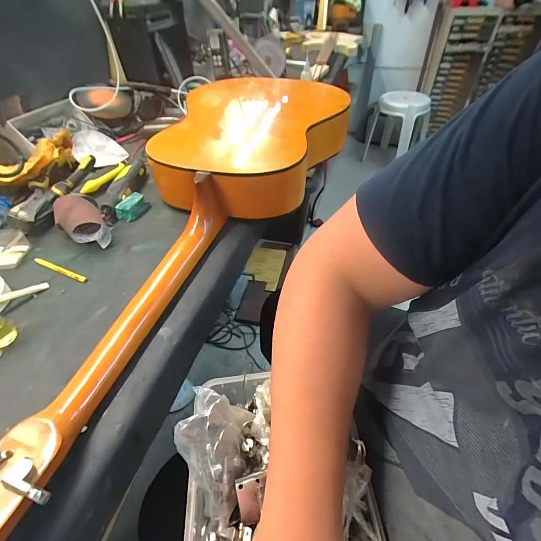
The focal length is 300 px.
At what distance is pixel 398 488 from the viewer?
0.275 meters

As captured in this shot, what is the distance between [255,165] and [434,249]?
3.617 feet

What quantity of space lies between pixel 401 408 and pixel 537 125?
0.254 metres

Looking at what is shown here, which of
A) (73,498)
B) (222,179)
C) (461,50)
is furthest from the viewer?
(461,50)

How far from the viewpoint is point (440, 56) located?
76.61 inches

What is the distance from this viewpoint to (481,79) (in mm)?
1980

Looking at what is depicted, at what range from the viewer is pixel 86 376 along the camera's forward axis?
31.0 cm

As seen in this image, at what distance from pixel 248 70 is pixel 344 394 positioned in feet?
4.246

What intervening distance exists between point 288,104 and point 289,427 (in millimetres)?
904

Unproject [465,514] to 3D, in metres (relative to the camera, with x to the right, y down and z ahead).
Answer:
(0.148, 0.185, 0.229)

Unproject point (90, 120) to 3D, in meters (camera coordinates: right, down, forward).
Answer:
(-0.452, -0.379, 0.760)

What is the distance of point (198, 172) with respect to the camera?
46.5 cm

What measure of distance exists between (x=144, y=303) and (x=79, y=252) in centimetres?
18.9

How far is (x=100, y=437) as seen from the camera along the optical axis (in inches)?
11.39

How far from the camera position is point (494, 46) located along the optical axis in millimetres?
1799

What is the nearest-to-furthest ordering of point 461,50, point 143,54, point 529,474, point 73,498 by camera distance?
point 529,474, point 73,498, point 143,54, point 461,50

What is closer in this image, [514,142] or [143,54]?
[514,142]

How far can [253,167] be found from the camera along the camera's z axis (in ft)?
4.078

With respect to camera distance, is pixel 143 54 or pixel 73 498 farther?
pixel 143 54

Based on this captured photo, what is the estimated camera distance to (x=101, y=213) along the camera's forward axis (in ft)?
1.714

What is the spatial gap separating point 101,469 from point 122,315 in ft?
0.525

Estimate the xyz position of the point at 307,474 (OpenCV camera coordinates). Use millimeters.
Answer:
(31, 172, 254)

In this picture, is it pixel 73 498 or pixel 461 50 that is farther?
pixel 461 50
